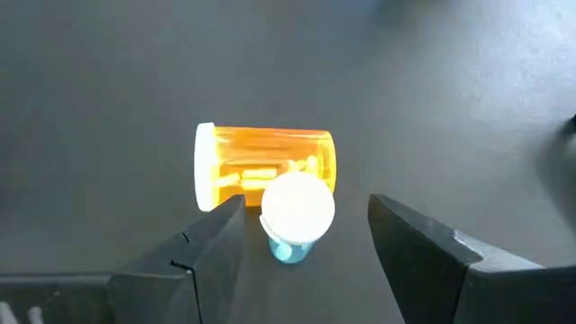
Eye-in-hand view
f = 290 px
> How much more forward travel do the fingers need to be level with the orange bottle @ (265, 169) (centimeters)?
4.5
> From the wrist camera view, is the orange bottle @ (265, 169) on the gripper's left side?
yes
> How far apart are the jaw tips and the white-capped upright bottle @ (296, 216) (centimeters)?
1.0
